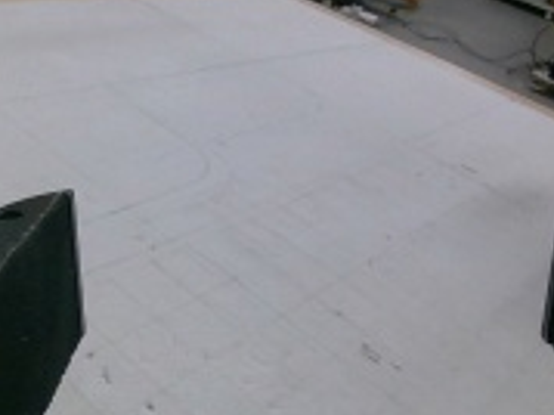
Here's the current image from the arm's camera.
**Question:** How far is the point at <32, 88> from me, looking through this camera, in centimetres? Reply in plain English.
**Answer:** Measured from the camera, the point at <32, 88> is 34.1 cm away.

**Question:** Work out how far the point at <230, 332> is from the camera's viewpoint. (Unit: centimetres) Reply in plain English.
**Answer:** The estimated depth of the point at <230, 332> from the camera is 22.6 cm.

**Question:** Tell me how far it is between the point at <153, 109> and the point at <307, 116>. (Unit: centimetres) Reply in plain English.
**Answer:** The estimated distance from the point at <307, 116> to the point at <153, 109> is 9.9 cm.

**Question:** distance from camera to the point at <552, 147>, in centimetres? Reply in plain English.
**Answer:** The point at <552, 147> has a depth from the camera of 48.4 cm.

